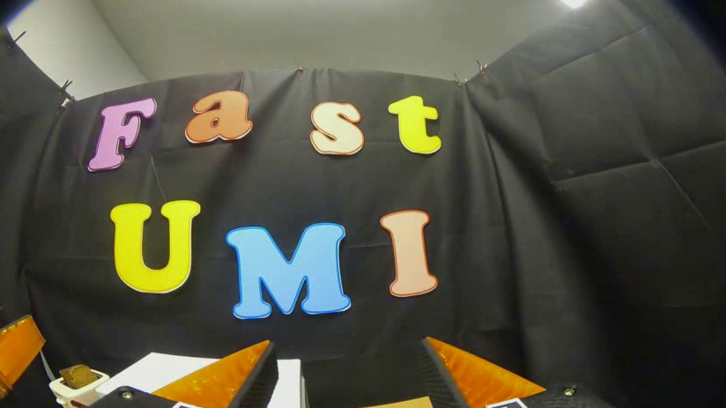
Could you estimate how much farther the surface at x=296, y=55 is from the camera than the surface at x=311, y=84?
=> approx. 44.1 in
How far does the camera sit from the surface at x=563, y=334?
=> approx. 20.7 in
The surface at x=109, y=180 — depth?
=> approx. 25.6 in
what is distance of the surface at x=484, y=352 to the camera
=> approx. 29.5 in
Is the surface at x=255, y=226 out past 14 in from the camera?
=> yep
